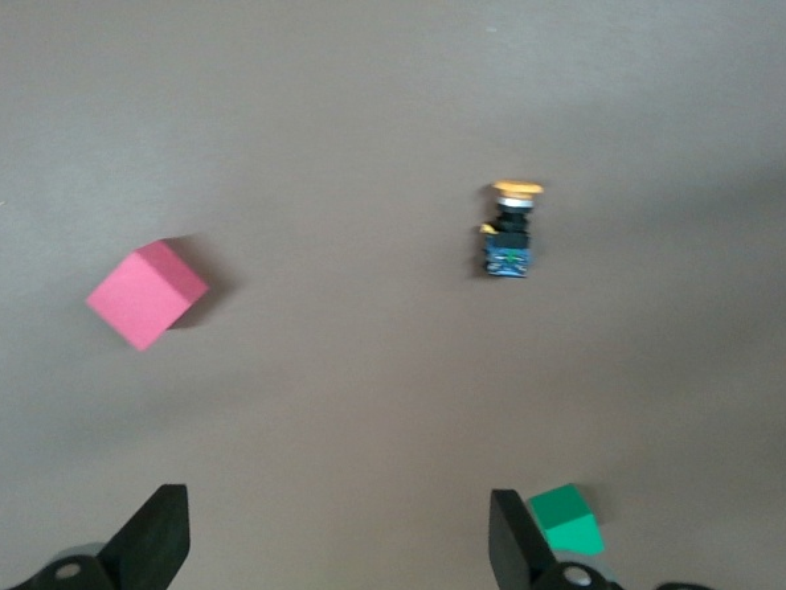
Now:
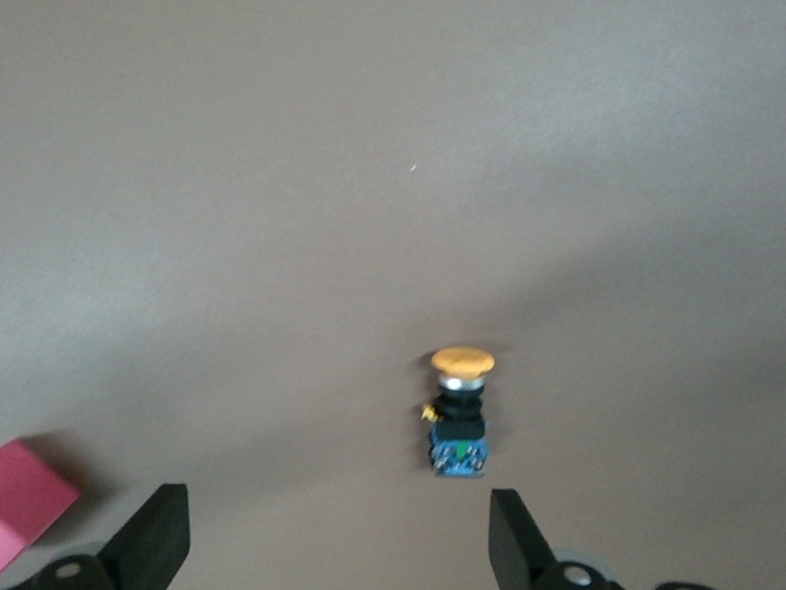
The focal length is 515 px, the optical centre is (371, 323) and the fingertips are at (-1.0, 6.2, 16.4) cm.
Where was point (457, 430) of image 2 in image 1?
[509, 241]
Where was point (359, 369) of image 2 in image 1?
[434, 194]
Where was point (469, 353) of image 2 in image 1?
[522, 183]
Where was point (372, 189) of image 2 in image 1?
[457, 46]
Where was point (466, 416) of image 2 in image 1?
[518, 229]
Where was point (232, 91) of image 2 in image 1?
out of view
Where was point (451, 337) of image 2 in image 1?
[508, 172]
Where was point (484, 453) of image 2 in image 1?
[529, 261]
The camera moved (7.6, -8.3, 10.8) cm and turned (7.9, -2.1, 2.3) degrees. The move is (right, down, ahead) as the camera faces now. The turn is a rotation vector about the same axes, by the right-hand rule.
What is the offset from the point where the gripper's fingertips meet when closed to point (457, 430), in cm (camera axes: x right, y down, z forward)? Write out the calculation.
In image 1: (509, 241)
Lens distortion: small
Without the rotation = (509, 241) rotated by (-7.9, 2.1, -2.3) degrees = (526, 306)
Parallax in y = 306 - 430 = -124 px
Pixels from centre = 306 - 323 = -17 px
Depth = (focal length × move down - pixels from centre × move ahead) / parallax = (515 × (-8.3) - (-17) × 10.8) / (-124) = (-4274.5 - (-183.6)) / (-124) = -4090.9 / (-124) = 33.0 cm
Right of the camera = (x - centre x) × depth / focal length = (457 - 371) × 33.0 / 515 = 5.5 cm
Down from the camera = (y - centre y) × depth / focal length = (430 - 323) × 33.0 / 515 = 6.9 cm
From the fingertips = (right, down, depth) - fingertips = (5.5, 6.9, 33.0) - (-1.0, 6.2, 16.4) = (6.5, 0.7, 16.6) cm
Between the fingers? no
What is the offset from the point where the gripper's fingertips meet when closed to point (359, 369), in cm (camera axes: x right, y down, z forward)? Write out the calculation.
In image 1: (434, 194)
Lens distortion: small
Without the rotation = (434, 194) rotated by (-7.9, 2.1, -2.3) degrees = (448, 264)
Parallax in y = 264 - 369 = -105 px
Pixels from centre = 264 - 323 = -59 px
Depth = (focal length × move down - pixels from centre × move ahead) / parallax = (515 × (-8.3) - (-59) × 10.8) / (-105) = (-4274.5 - (-637.2)) / (-105) = -3637.3 / (-105) = 34.6 cm
Right of the camera = (x - centre x) × depth / focal length = (359 - 371) × 34.6 / 515 = -0.8 cm
Down from the camera = (y - centre y) × depth / focal length = (369 - 323) × 34.6 / 515 = 3.1 cm
From the fingertips = (right, down, depth) - fingertips = (-0.8, 3.1, 34.6) - (-1.0, 6.2, 16.4) = (0.2, -3.1, 18.2) cm
Between the fingers? no
